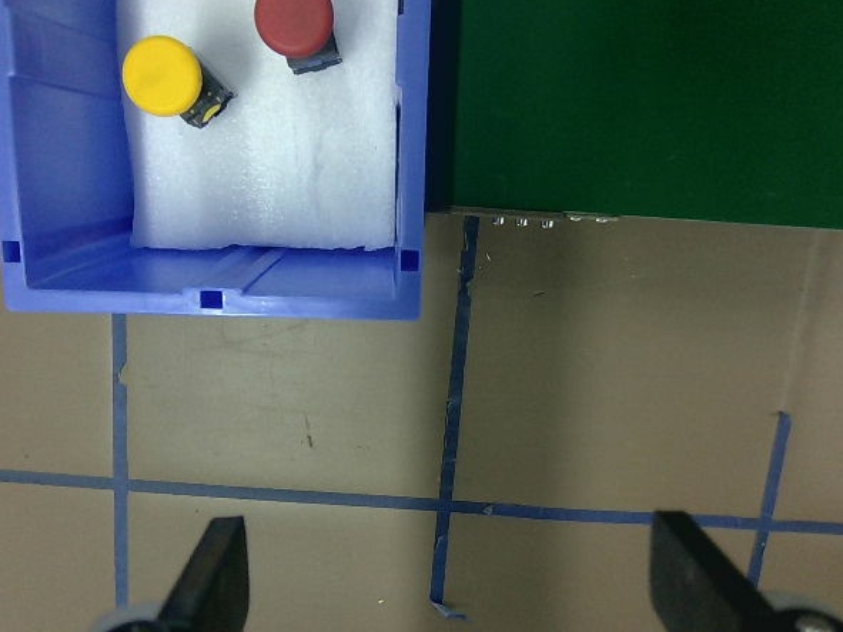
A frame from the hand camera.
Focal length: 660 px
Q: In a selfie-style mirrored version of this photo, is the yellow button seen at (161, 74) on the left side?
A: no
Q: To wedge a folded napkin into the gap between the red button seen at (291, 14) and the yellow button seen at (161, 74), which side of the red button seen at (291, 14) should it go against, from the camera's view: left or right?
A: left
